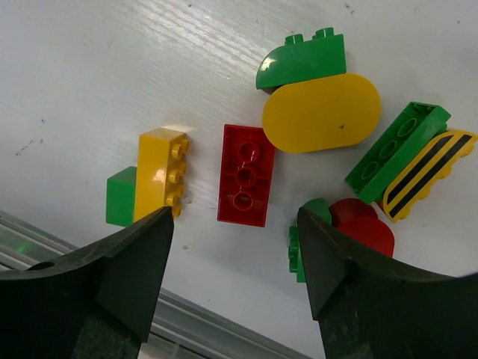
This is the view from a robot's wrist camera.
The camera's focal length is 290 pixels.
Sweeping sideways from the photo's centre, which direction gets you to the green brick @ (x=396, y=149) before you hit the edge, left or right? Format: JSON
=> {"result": "right"}
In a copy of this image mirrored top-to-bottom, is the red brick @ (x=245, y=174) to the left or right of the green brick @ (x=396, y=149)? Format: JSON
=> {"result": "left"}
